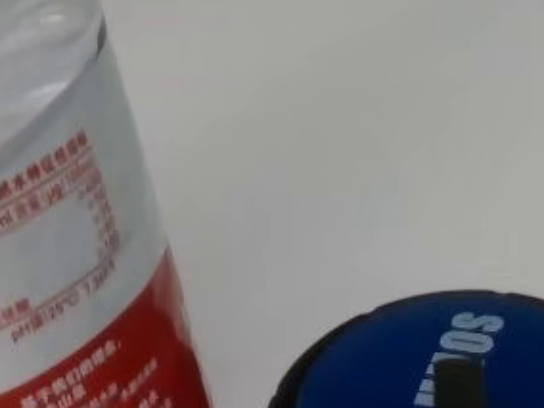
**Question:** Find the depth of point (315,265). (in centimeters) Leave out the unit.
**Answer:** 32.7

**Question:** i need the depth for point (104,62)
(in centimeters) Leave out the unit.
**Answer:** 16.3

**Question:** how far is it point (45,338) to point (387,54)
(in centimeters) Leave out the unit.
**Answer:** 28.2

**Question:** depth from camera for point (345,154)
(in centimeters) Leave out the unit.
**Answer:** 37.2

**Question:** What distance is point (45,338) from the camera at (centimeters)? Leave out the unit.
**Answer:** 16.0

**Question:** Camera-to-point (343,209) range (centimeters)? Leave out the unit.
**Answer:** 34.7

